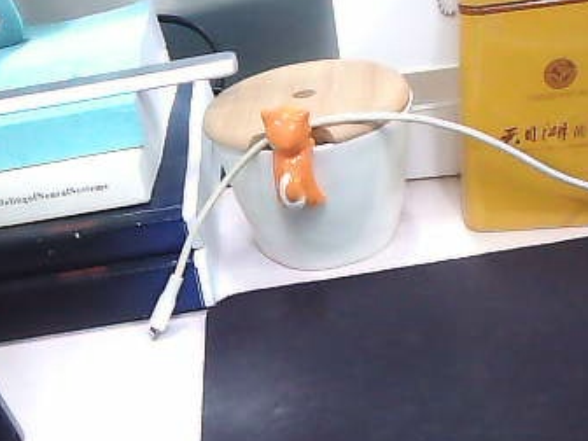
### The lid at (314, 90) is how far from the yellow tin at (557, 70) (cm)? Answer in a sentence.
The segment joining the yellow tin at (557, 70) and the lid at (314, 90) has a length of 11.6cm.

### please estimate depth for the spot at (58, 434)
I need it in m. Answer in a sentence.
The spot at (58, 434) sits 0.329m from the camera.

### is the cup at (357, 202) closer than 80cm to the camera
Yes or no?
yes

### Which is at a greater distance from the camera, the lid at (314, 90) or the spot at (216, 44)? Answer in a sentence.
Between the lid at (314, 90) and the spot at (216, 44), the more distant from the lens is the spot at (216, 44).

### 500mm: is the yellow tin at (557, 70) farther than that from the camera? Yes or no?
no

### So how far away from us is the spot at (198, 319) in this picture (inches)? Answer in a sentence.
From the viewpoint of this photo, the spot at (198, 319) is 15.3in away.

